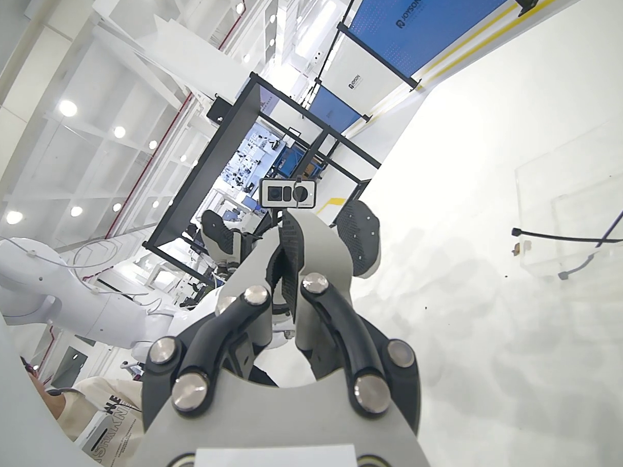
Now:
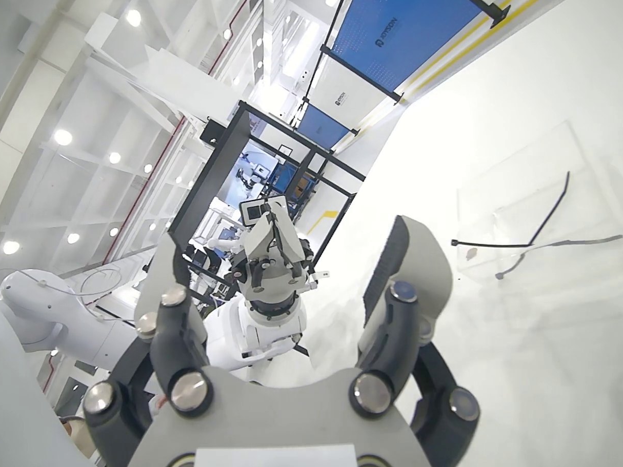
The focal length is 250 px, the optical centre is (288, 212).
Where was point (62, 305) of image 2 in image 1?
[54, 277]
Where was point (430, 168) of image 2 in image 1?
[465, 152]
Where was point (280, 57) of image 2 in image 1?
[294, 35]
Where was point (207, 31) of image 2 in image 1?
[219, 4]
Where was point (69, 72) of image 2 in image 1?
[75, 40]
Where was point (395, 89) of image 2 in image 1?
[412, 75]
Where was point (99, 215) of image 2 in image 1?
[102, 189]
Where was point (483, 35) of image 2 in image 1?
[510, 23]
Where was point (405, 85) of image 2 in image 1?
[423, 71]
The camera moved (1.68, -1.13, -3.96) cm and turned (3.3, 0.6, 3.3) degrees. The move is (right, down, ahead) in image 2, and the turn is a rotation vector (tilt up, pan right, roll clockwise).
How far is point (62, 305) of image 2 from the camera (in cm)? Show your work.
Match in image 1: (54, 277)
Lens distortion: too large to triangulate
Depth by eye ≈ 43.2 cm
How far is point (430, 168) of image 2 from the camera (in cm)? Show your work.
Match in image 1: (465, 152)
Lens distortion: too large to triangulate
Depth by eye ≈ 38.2 cm
